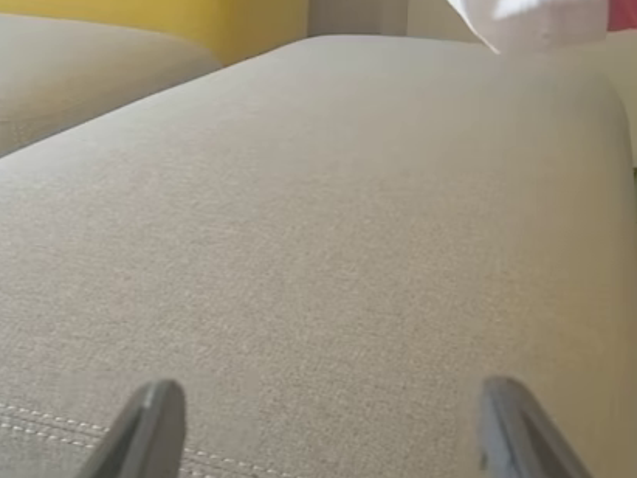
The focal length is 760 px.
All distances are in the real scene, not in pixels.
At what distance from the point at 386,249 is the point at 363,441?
156 mm

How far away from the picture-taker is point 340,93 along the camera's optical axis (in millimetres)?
805

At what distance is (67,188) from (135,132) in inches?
5.16

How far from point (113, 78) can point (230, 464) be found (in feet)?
2.496

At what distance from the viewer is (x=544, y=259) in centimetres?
47.9

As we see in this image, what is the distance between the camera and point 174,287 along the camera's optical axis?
42.3 centimetres

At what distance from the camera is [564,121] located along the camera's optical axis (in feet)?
2.560

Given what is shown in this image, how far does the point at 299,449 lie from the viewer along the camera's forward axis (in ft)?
1.094

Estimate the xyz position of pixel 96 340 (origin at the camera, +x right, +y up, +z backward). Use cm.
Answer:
(-11.3, -5.2, -39.0)

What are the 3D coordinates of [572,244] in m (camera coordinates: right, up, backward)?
(0.172, -0.004, -0.512)

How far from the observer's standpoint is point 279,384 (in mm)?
359

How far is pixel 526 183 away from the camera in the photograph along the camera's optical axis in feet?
1.923

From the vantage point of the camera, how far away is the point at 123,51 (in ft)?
3.488

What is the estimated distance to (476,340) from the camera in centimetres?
38.6

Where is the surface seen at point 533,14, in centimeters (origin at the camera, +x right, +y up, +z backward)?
(7.5, 7.8, -27.1)
